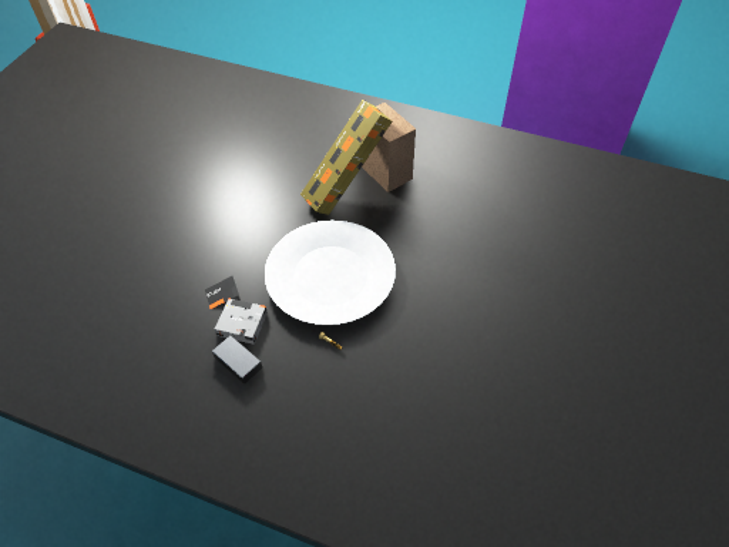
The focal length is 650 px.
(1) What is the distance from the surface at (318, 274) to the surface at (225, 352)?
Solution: 20.6 cm
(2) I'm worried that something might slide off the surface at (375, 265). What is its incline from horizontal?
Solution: 20°
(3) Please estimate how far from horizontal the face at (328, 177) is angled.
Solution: 46°
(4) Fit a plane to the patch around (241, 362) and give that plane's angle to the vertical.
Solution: 89°
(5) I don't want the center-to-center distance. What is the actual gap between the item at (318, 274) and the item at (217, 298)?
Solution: 4.5 cm
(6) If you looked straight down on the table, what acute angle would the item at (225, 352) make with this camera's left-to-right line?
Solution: 42°
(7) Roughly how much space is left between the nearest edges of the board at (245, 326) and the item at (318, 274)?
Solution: 1.5 cm
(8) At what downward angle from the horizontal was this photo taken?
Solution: 53°
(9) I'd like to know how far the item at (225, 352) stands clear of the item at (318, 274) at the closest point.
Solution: 8.5 cm
